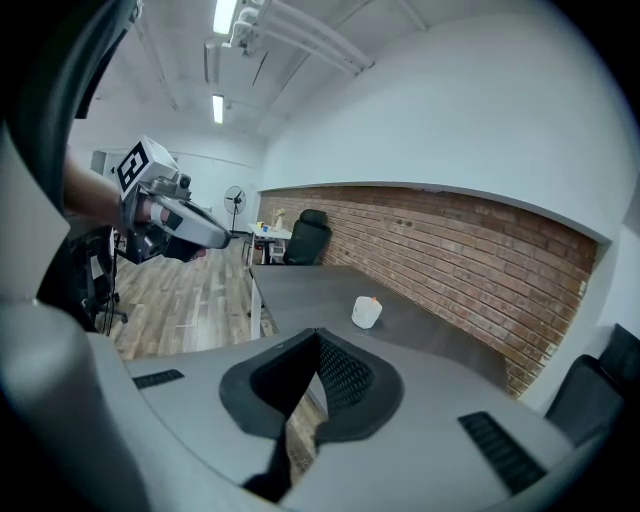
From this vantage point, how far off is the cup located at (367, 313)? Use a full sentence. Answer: The estimated depth of the cup located at (367, 313) from the camera is 0.49 m.
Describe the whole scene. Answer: A gripper with dark, textured fingers reaches over a dark table that holds a small white object with a bit of red at its top. On the left, a person's arm holds another device carrying a black-and-white square marker. Behind them are a brick and white wall, a black office chair, a standing fan and a wood-look floor.
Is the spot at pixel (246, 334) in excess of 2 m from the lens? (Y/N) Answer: N
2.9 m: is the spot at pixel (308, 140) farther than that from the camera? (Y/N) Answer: N
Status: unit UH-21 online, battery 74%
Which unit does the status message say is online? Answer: The unit online is UH-21.
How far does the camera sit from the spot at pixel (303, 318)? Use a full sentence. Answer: The spot at pixel (303, 318) has a depth from the camera of 0.50 m.
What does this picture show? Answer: It shows a wide-angle view from a gripper over a dark table with a small white object on it, in a room with a partly brick wall.
